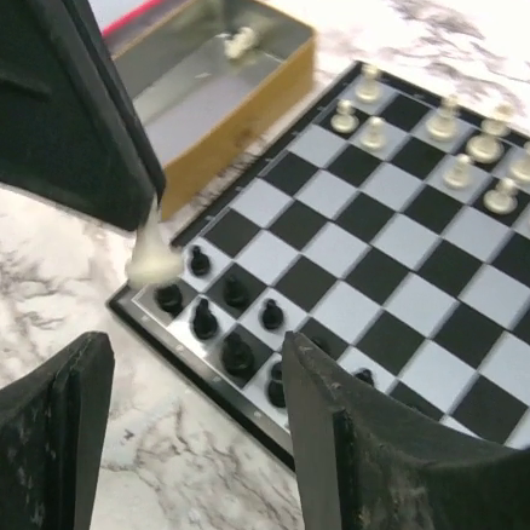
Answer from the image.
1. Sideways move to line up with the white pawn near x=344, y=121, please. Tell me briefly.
4.1 inches to the right, approximately.
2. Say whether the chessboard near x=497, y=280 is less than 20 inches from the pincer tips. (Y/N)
Y
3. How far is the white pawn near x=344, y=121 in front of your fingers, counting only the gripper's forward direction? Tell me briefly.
I'd say 10.2 inches.
